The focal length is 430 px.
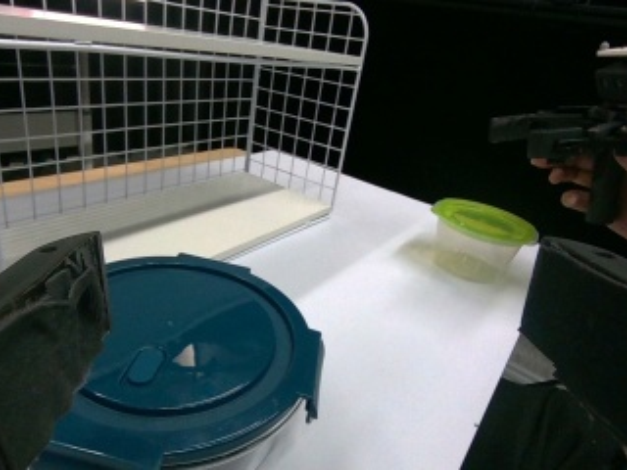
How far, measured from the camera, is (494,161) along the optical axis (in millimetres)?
1201

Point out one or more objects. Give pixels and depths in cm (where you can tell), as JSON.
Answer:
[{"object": "lime green lid", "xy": [482, 235], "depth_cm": 44.2}, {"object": "white two-tier wire rack", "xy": [116, 126]}, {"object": "dark blue clip lid", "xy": [185, 369], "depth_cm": 19.6}]

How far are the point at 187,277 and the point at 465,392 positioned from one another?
0.703 feet

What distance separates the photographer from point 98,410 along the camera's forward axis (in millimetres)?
169

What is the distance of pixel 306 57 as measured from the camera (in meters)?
0.40

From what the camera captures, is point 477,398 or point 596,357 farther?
point 477,398

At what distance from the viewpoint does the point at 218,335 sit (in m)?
0.22

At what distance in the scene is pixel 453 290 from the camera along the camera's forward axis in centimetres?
45.1

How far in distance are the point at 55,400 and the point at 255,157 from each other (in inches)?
28.39

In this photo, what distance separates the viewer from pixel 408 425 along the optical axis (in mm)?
277

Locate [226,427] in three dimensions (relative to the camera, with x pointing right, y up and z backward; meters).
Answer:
(-0.037, -0.081, -0.175)

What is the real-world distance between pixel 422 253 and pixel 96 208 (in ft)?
1.22

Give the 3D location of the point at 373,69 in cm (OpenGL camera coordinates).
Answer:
(18.4, 51.8, -134.8)

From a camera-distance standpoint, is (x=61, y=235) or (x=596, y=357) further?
(x=61, y=235)

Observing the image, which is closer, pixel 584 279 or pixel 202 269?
pixel 584 279

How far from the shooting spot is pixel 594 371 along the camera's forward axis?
77 millimetres

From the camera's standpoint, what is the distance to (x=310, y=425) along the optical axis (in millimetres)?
261

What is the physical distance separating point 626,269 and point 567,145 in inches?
16.30
